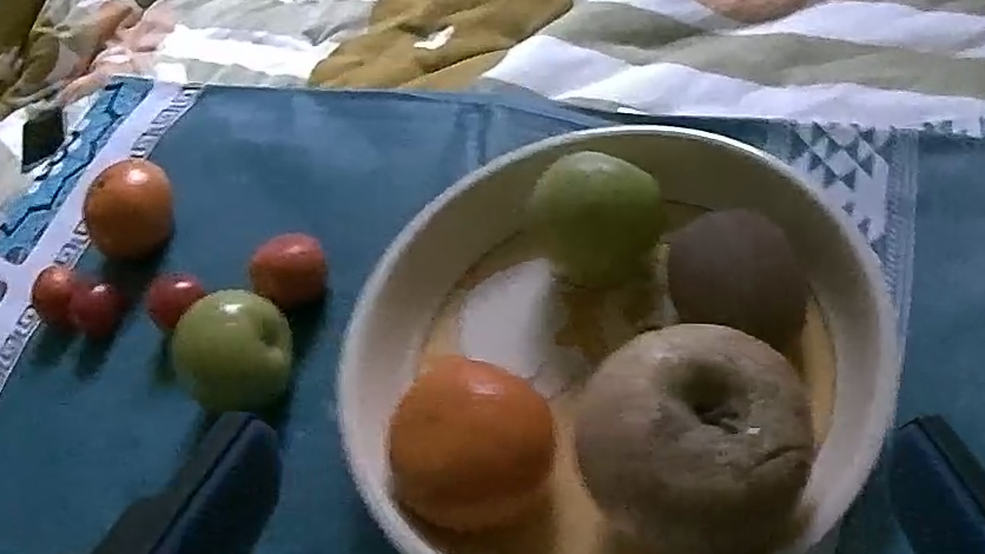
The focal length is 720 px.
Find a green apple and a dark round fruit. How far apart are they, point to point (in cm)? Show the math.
Green apple: at (597, 199), depth: about 26.4 cm
Dark round fruit: at (735, 274), depth: about 24.5 cm
Offset across the image: about 5.4 cm
Depth offset = 26.4 - 24.5 = 1.9 cm
Total distance = sqrt(offset across the image^2 + depth offset^2) = sqrt(5.4^2 + 1.9^2) = 5.7 cm
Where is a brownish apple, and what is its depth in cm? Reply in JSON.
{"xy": [692, 443], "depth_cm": 18.2}
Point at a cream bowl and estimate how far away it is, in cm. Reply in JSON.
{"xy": [861, 287], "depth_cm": 24.1}
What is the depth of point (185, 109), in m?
0.460
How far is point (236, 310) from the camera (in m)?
0.271
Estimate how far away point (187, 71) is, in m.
0.859
